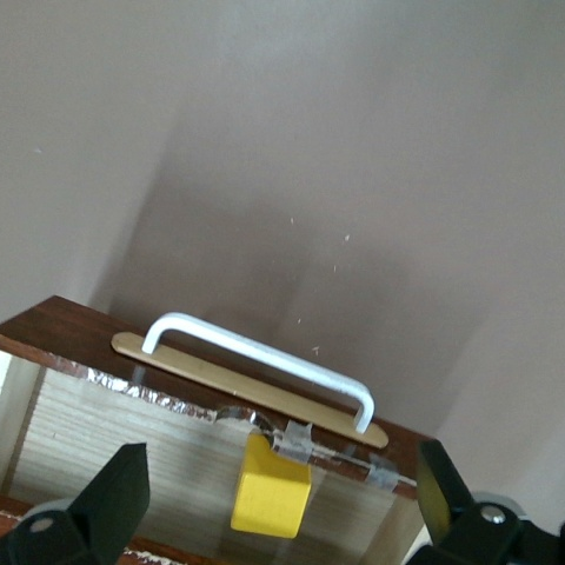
can you tell me if the smooth yellow block at pixel (276, 483) is down or up from the handle in the picture?
Down
Horizontally in the image, which side of the gripper is the smooth yellow block at pixel (276, 483) on?
Left
If we want the gripper farther from the handle, do we nudge it right or left?
Right
